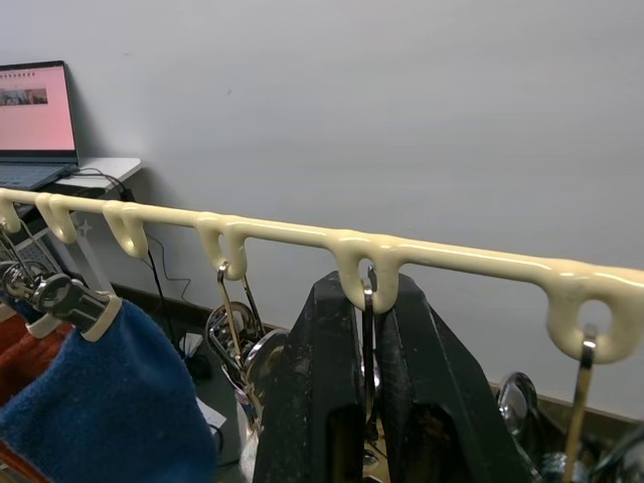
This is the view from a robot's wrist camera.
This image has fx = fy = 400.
* **the surface at 374,314 depth value:** 80 mm
* **the surface at 565,59 z distance from camera:** 551 mm
* **depth of the surface at 471,368:** 67 mm
